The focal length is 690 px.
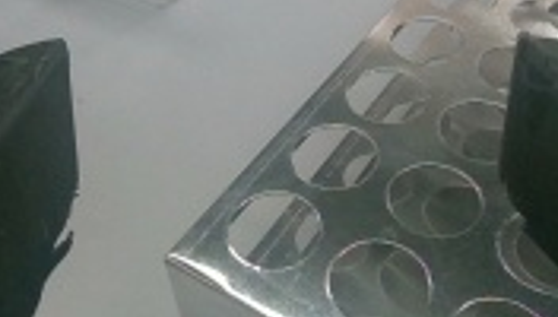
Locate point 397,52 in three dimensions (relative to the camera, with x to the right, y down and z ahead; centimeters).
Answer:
(3.1, -2.8, 17.9)

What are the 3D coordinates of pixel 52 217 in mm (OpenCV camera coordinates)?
(-31, 8, 93)

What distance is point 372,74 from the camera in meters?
0.173

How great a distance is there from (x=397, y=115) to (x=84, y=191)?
5.16 inches

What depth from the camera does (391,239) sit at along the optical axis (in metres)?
0.140

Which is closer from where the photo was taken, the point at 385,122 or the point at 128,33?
the point at 385,122

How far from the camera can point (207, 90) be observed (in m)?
0.278

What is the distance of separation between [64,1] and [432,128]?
226mm

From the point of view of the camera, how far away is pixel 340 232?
5.57 inches

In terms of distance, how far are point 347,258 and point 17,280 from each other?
7.2cm

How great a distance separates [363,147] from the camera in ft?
0.512

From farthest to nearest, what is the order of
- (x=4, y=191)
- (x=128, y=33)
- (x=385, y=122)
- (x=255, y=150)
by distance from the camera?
(x=128, y=33), (x=255, y=150), (x=385, y=122), (x=4, y=191)

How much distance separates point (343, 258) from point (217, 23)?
19.1 centimetres

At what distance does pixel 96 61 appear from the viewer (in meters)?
0.293

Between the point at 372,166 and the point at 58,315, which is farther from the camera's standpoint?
the point at 58,315

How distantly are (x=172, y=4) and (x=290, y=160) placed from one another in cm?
18.5

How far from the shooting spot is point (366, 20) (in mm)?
304

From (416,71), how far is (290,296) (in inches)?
2.71

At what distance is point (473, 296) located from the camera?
131 mm

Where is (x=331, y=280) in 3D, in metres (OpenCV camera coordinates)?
(0.010, 0.023, 0.135)

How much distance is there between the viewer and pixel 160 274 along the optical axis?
0.733ft

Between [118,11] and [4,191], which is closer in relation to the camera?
[4,191]

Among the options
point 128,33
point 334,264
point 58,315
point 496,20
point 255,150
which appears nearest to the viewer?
point 334,264
